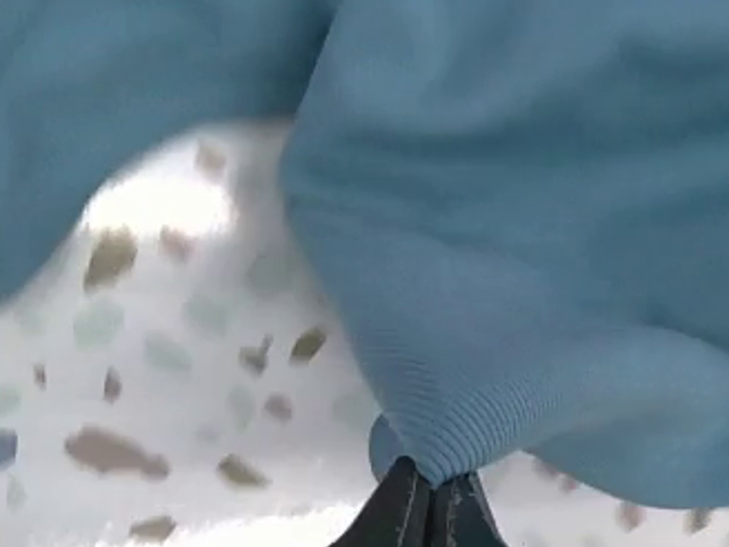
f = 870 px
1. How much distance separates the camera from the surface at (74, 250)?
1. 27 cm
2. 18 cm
1. 27 cm
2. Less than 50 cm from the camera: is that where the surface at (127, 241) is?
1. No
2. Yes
2. Yes
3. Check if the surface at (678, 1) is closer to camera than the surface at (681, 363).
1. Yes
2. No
2. No
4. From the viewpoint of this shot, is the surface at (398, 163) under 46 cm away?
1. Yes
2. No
1. Yes
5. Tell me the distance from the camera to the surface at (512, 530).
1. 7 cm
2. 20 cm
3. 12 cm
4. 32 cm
4. 32 cm
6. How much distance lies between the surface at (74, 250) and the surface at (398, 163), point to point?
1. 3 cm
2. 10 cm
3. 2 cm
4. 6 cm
2. 10 cm
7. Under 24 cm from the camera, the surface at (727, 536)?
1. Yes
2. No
2. No
